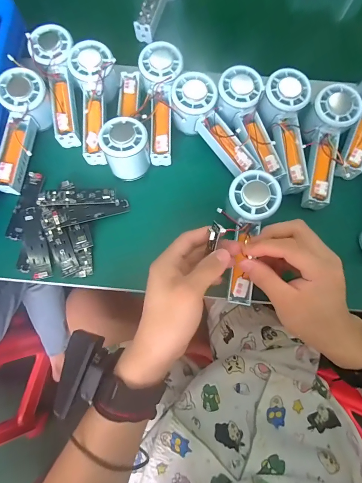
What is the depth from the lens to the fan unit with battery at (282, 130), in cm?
36.5
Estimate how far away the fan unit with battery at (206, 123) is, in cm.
37.5
